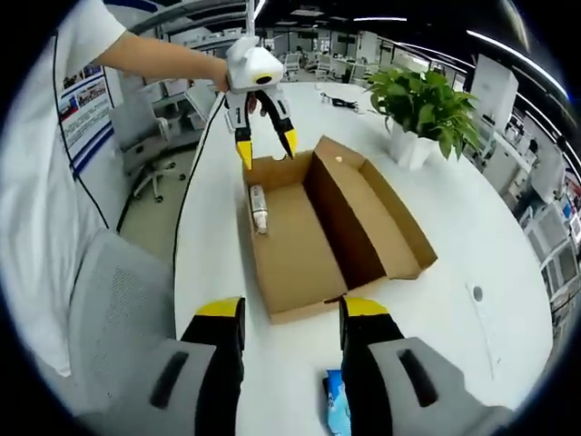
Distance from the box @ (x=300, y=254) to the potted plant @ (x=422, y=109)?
Approximately 41.5 centimetres
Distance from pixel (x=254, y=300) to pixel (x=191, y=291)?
Approximately 11.8 centimetres
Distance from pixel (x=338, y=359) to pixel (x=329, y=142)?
Approximately 41.0 centimetres
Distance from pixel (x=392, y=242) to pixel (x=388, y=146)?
Approximately 46.5 centimetres
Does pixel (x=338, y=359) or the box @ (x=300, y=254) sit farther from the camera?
The box @ (x=300, y=254)
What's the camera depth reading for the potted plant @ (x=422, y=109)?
Approximately 30.6 centimetres
